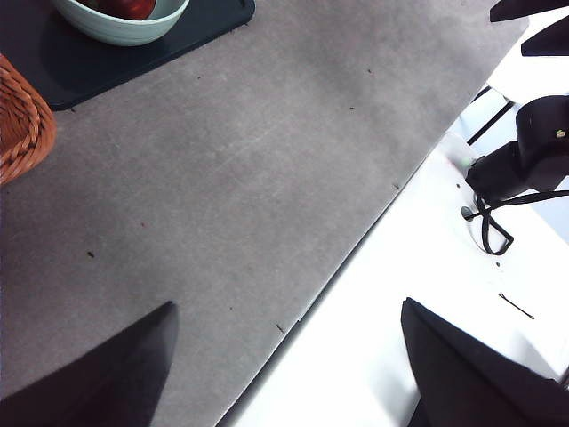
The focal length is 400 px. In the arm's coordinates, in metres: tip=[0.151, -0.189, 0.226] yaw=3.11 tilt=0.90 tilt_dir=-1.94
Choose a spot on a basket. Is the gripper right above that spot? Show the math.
Basket: pixel (27, 117)
Spot straight below the gripper: (183, 377)
Gap right in the image ≈ -0.123 m
Gap up in the image ≈ 0.140 m
Image right, in the arm's axes = (cos(yaw), sin(yaw)) = (cos(3.11), sin(3.11)) = (-1.000, 0.032)
Image up, in the arm's axes = (-sin(yaw), cos(yaw)) = (-0.032, -1.000)
Move = gap right · image right + gap up · image up = -0.123 · (-1.000, 0.032) + 0.140 · (-0.032, -1.000) = (0.119, -0.144) m
Goal = tip + move = (0.151, -0.189) + (0.119, -0.144) = (0.270, -0.333) m
Length of the move = √(0.119² + (-0.144)²) = 0.187 m
Lined up (within 0.02 m)? 0.187 ≥ 0.02, so no
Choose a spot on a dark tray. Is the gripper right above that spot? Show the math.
Dark tray: pixel (69, 67)
Spot straight below the gripper: (183, 377)
Gap right in the image ≈ -0.122 m
Gap up in the image ≈ 0.233 m
Image right, in the arm's axes = (cos(yaw), sin(yaw)) = (cos(3.11), sin(3.11)) = (-1.000, 0.032)
Image up, in the arm's axes = (-sin(yaw), cos(yaw)) = (-0.032, -1.000)
Move = gap right · image right + gap up · image up = -0.122 · (-1.000, 0.032) + 0.233 · (-0.032, -1.000) = (0.115, -0.237) m
Goal = tip + move = (0.151, -0.189) + (0.115, -0.237) = (0.266, -0.426) m
Length of the move = √(0.115² + (-0.237)²) = 0.263 m
Lined up (within 0.02 m)? 0.263 ≥ 0.02, so no
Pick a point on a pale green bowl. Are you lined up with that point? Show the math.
Pale green bowl: pixel (111, 30)
Spot straight below the gripper: (183, 377)
Gap right in the image ≈ -0.093 m
Gap up in the image ≈ 0.247 m
Image right, in the arm's axes = (cos(yaw), sin(yaw)) = (cos(3.11), sin(3.11)) = (-1.000, 0.032)
Image up, in the arm's axes = (-sin(yaw), cos(yaw)) = (-0.032, -1.000)
Move = gap right · image right + gap up · image up = -0.093 · (-1.000, 0.032) + 0.247 · (-0.032, -1.000) = (0.085, -0.250) m
Goal = tip + move = (0.151, -0.189) + (0.085, -0.250) = (0.236, -0.439) m
Length of the move = √(0.085² + (-0.250)²) = 0.264 m
Lined up (within 0.02 m)? 0.264 ≥ 0.02, so no
